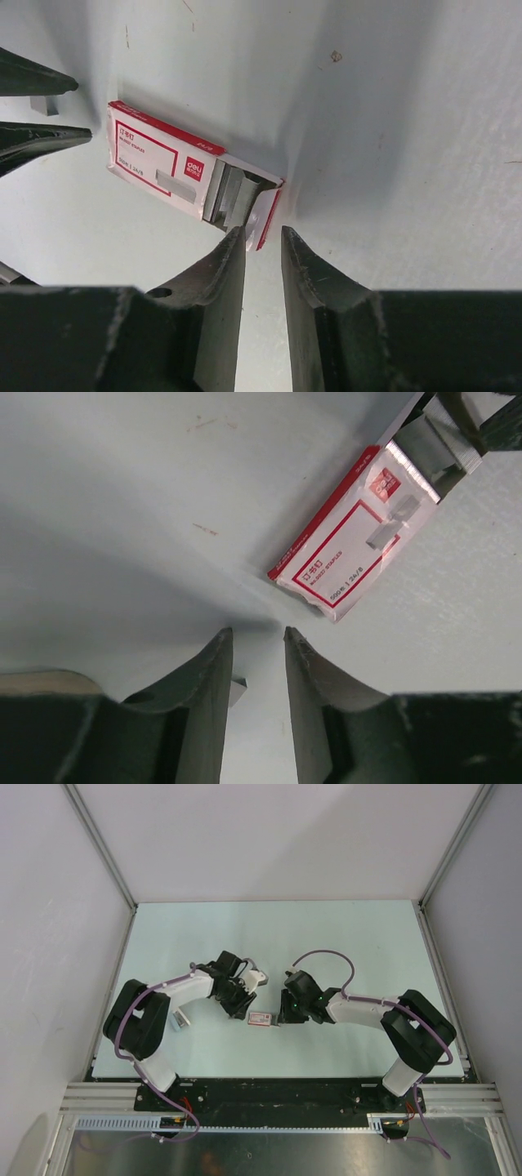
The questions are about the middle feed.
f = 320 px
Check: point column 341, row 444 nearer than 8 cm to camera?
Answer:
no
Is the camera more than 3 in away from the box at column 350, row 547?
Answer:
yes
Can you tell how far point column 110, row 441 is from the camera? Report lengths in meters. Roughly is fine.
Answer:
around 0.11 m
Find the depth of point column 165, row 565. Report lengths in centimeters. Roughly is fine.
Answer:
around 13 cm
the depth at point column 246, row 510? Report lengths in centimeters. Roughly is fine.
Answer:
around 13 cm
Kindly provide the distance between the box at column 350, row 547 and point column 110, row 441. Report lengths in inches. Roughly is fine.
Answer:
around 4 in
